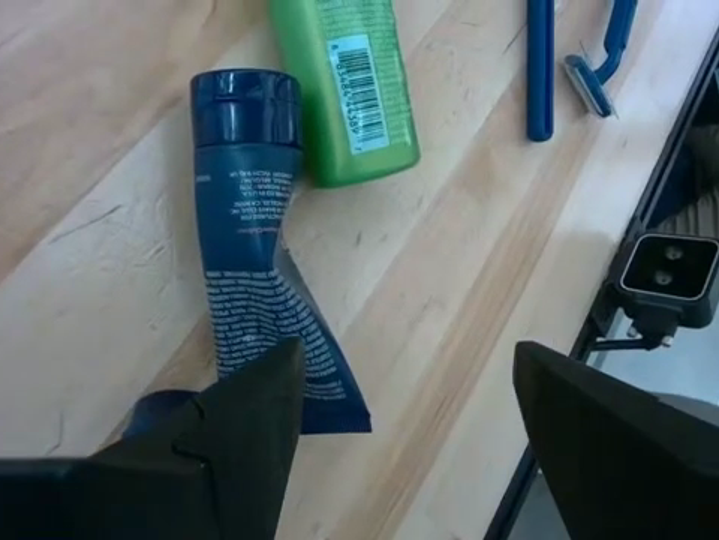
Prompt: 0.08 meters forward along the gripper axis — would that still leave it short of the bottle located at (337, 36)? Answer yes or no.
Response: No.

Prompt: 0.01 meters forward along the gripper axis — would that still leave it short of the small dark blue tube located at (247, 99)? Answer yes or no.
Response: Yes.

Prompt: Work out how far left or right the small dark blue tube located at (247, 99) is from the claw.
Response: 1.5 inches to the left.

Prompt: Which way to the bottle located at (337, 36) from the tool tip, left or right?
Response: Left.

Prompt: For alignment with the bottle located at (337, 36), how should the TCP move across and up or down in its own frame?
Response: 0.7 inches to the left / 2.8 inches up.

